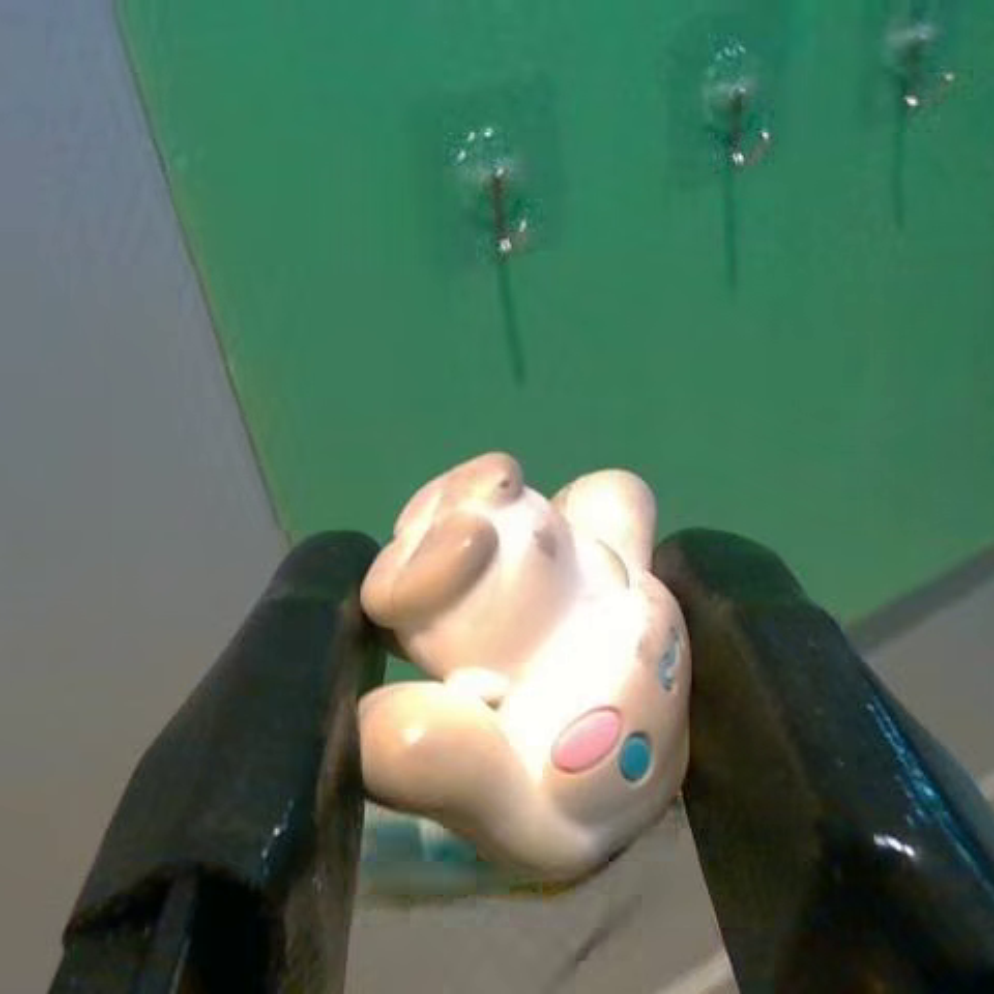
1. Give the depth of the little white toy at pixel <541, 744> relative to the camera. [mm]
The estimated depth of the little white toy at pixel <541, 744> from the camera is 72 mm.
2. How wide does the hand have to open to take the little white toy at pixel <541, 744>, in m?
Measured across, the little white toy at pixel <541, 744> comes to 0.025 m.
